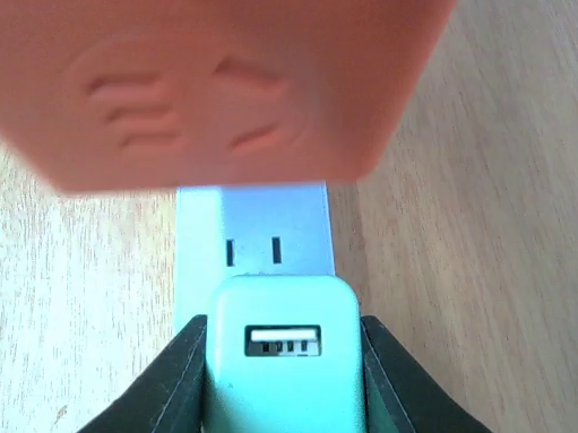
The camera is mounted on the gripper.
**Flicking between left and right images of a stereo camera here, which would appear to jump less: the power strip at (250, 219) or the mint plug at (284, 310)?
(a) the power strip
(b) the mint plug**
a

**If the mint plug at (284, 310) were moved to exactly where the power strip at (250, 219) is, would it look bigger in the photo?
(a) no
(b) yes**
a

